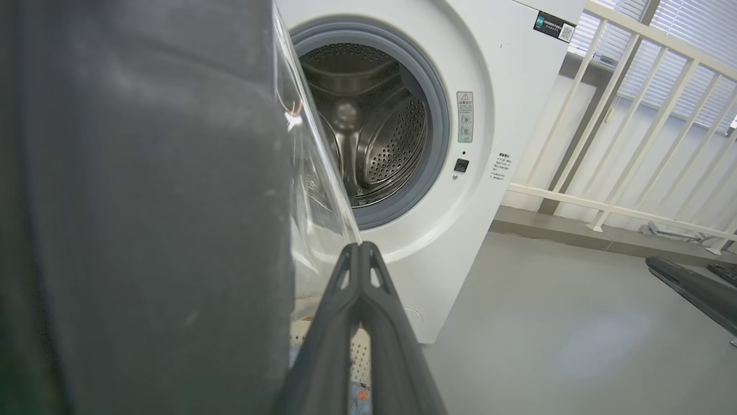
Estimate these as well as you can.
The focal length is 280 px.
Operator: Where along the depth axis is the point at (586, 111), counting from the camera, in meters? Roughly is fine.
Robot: That's 1.19 metres.
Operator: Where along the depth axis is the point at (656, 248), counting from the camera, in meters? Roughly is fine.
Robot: That's 1.35 metres.
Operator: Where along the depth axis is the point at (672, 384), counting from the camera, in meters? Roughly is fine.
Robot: That's 0.71 metres.
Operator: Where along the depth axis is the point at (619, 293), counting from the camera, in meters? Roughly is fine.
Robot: That's 1.06 metres.
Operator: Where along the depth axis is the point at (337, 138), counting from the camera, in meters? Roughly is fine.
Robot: That's 0.76 metres.
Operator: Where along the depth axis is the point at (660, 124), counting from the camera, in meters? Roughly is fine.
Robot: That's 1.13 metres.
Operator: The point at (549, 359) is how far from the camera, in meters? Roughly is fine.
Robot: The camera is 0.71 metres from the point at (549, 359).
